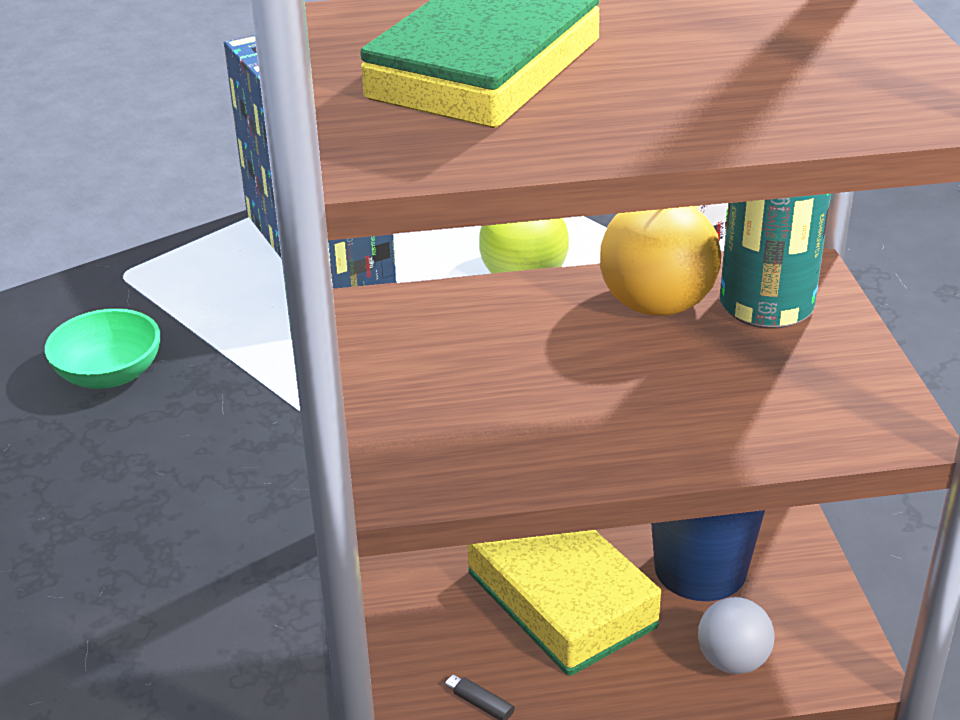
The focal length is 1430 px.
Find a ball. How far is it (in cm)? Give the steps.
Pixel: (736, 635)
Edge pixels: (736, 597), (736, 673)
Apparent size = 673 - 597 = 76 px
Real size ≈ 4.2 cm
Depth = focal length × real size / apparent size = 1430 × 4.2 / 76 = 79.0 cm
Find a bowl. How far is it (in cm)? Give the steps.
Pixel: (103, 348)
Edge pixels: (45, 349), (157, 349)
Apparent size = 157 - 45 = 112 px
Real size ≈ 8.7 cm
Depth = focal length × real size / apparent size = 1430 × 8.7 / 112 = 111.1 cm
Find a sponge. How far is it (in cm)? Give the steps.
Pixel: (568, 594)
Edge pixels: (521, 626), (608, 542)
Apparent size = √((608 - 521)² + (626 - 542)²) = 121 px
Real size ≈ 7.3 cm
Depth = focal length × real size / apparent size = 1430 × 7.3 / 121 = 86.3 cm
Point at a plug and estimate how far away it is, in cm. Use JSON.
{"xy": [480, 697], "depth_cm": 79.7}
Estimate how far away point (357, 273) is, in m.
1.106
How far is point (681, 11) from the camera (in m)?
0.708
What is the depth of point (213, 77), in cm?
325.2
